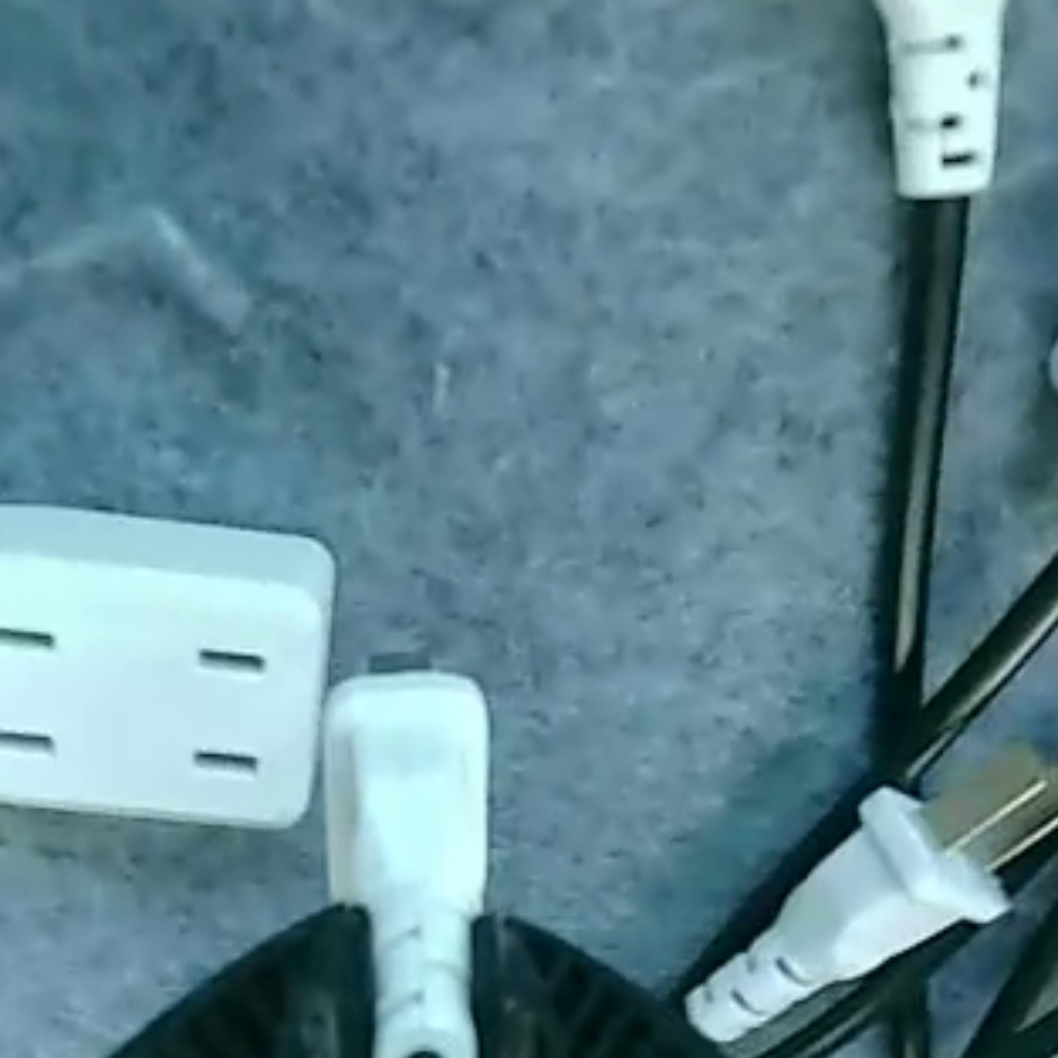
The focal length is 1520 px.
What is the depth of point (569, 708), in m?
0.18
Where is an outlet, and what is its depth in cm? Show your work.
Pixel: (72, 657)
Edge pixels: (44, 805), (75, 512)
Size in the image = sqrt((75 - 44)^2 + (805 - 512)^2) = 295 px
True size: about 3.2 cm
Depth = focal length * true size / size in the image = 1520 * 3.2 / 295 = 16.5 cm
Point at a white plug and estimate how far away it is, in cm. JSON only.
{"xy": [414, 782], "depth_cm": 13.5}
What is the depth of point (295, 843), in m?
0.19
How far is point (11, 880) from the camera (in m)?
0.19
